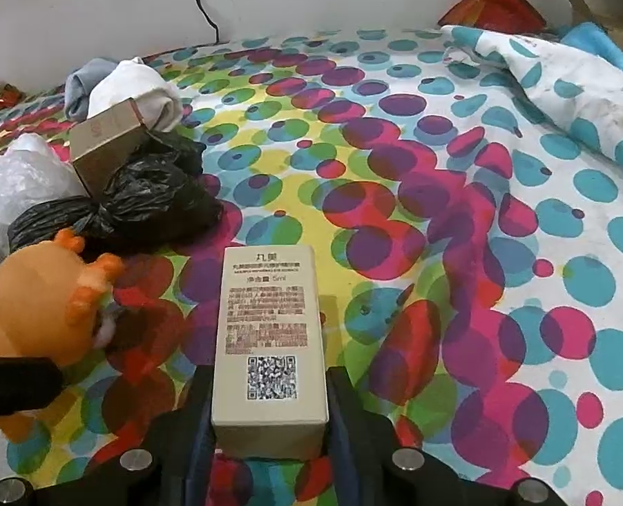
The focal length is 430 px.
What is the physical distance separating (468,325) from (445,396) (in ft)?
0.09

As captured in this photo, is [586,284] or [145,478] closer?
[145,478]

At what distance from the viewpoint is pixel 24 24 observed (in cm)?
35.6

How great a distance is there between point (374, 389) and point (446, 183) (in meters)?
0.11

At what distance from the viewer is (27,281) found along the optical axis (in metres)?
0.12

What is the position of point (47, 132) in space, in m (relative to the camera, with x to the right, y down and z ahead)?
(-0.236, -0.113, 0.321)

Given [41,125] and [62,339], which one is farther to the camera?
[41,125]

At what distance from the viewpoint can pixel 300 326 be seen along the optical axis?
11.1cm

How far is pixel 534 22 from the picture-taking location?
29.2 cm

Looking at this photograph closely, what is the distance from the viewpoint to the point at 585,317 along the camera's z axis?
13.1cm

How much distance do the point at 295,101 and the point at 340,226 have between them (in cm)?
12.1

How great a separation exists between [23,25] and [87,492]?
51.7cm

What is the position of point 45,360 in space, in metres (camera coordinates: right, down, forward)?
(-0.088, 0.035, 0.118)

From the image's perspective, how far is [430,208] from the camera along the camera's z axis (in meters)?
0.18

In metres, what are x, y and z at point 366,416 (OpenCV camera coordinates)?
(0.014, 0.038, 0.095)

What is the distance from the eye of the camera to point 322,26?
0.34 meters

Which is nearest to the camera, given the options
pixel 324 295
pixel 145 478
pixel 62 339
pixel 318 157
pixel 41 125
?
pixel 145 478

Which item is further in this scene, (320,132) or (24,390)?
(320,132)

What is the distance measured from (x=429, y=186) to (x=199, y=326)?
0.12m

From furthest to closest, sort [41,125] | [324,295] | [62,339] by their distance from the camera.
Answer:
[41,125] > [324,295] > [62,339]

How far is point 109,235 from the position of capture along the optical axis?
0.18 metres

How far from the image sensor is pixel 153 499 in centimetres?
6.7
